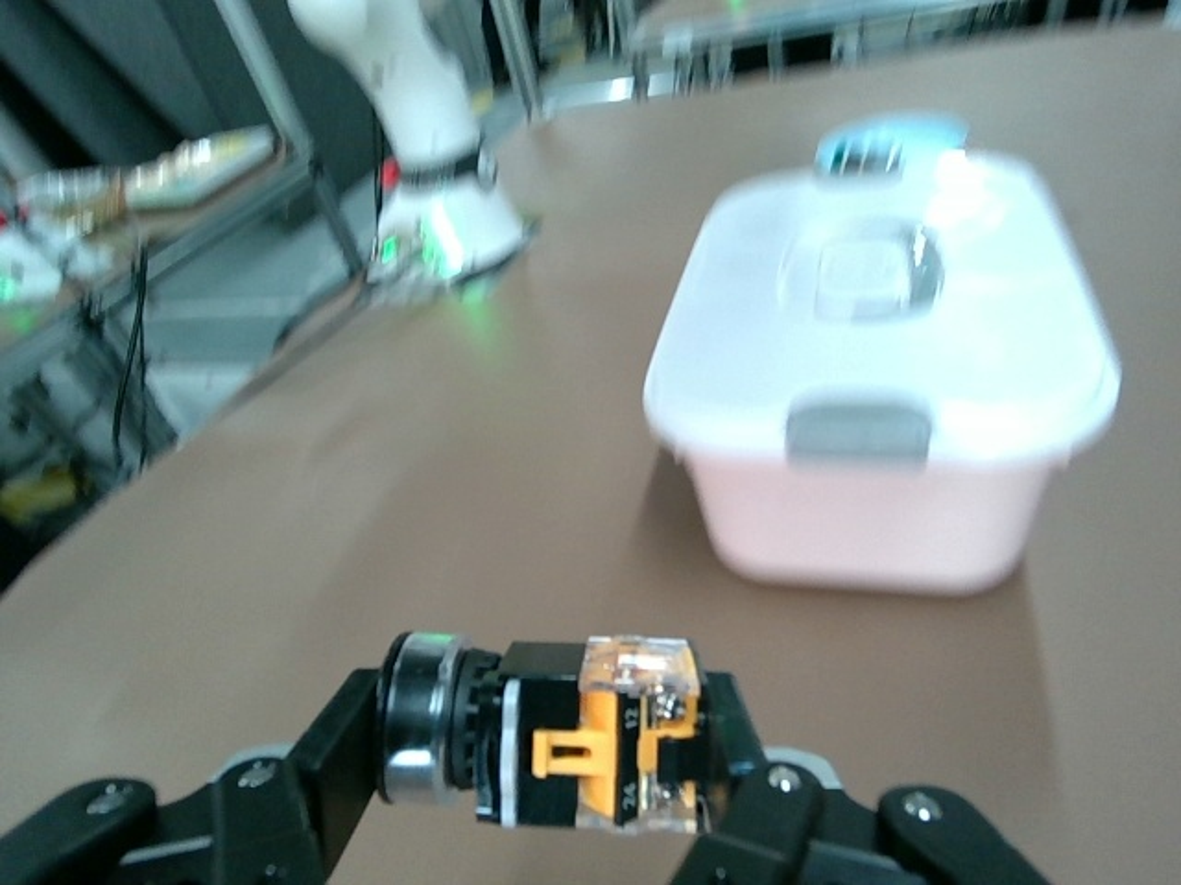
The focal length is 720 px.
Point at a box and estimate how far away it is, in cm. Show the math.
Pixel: (882, 360)
Edge pixels: (656, 351), (1118, 382)
Size in the image = √((1118 - 656)² + (382 - 351)²) = 463 px
True size ≈ 23.8 cm
Depth = focal length · true size / size in the image = 720 · 23.8 / 463 = 37.0 cm
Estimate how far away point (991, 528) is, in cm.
39.3
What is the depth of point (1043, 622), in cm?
40.8
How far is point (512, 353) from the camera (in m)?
0.782
